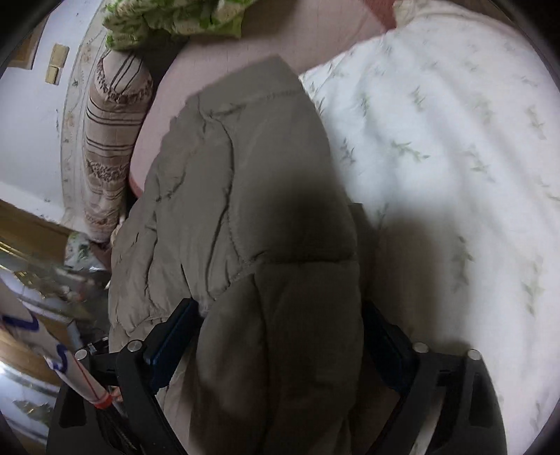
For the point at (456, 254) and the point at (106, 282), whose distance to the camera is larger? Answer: the point at (106, 282)
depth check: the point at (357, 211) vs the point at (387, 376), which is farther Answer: The point at (357, 211) is deeper.
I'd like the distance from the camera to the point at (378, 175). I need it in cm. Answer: Close to 12.0 centimetres.
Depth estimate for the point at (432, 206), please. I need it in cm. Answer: Around 9.1 centimetres.
